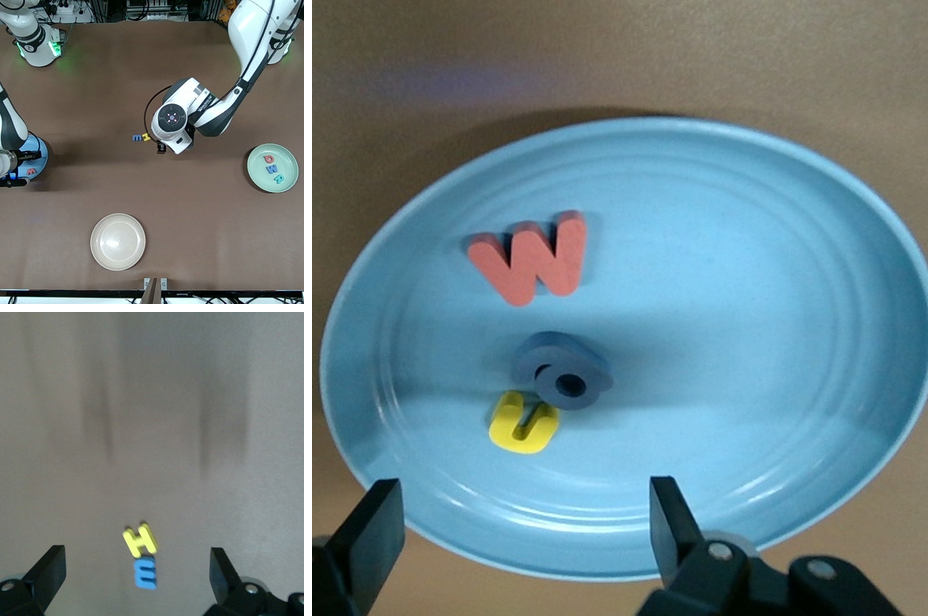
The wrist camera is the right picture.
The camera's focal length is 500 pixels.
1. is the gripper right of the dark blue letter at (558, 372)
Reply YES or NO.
NO
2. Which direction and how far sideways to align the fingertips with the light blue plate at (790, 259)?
Should be 84 mm to the right.
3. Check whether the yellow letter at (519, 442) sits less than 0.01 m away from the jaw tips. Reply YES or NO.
NO
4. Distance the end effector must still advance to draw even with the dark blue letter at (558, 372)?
Close to 12 mm.
